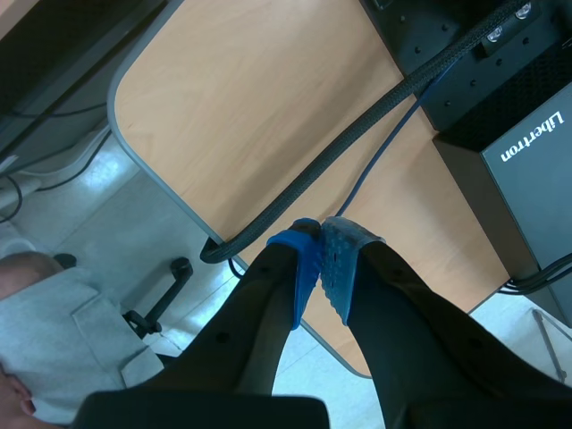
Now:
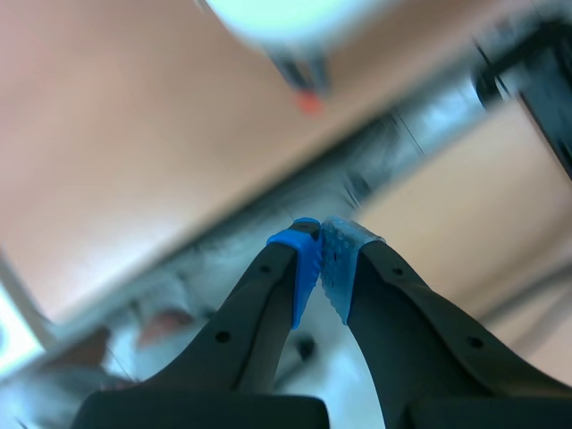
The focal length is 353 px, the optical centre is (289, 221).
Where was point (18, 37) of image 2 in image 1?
out of view
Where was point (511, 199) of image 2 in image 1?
[300, 35]
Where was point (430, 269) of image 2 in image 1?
[222, 141]
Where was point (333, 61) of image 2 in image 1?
out of view
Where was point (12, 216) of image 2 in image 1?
out of view
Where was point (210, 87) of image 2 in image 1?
out of view
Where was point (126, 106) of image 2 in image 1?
out of view
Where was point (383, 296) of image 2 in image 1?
on the gripper
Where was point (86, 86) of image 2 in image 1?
out of view
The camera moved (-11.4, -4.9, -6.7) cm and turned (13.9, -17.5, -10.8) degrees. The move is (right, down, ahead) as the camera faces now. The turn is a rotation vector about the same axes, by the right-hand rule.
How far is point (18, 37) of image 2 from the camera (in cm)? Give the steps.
In image 1: out of view, so can't triangulate
Depth ≈ 45.1 cm
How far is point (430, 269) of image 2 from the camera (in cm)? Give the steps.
In image 1: (222, 141)
Lens distortion: small
With the camera's turn undone = (222, 141) rotated by (-13.9, 17.5, 10.8) degrees = (339, 228)
Disparity in x = 339 − 430 = -91 px
Pixels from centre = 339 − 289 = 50 px
Depth = (focal length × move right − pixels from centre × move ahead) ÷ disparity = (353 × (-11.4) − 50 × (-6.7)) ÷ (-91) = (-4024.2 − (-335)) ÷ (-91) = -3689.2 ÷ (-91) = 40.5 cm
